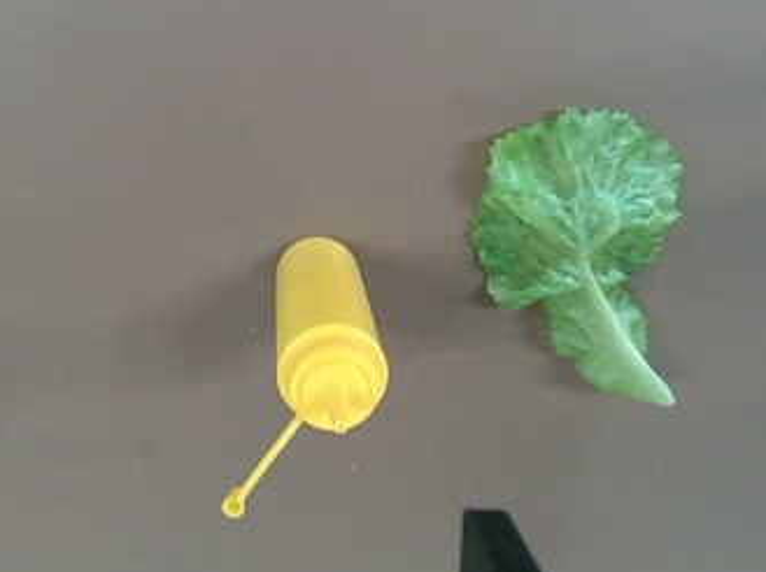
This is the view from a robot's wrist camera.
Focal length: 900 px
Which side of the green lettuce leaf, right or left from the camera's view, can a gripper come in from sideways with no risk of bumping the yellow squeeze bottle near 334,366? Right
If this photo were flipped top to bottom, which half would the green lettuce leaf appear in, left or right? Right
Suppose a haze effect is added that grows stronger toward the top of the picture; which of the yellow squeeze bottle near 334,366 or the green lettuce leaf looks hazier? The green lettuce leaf
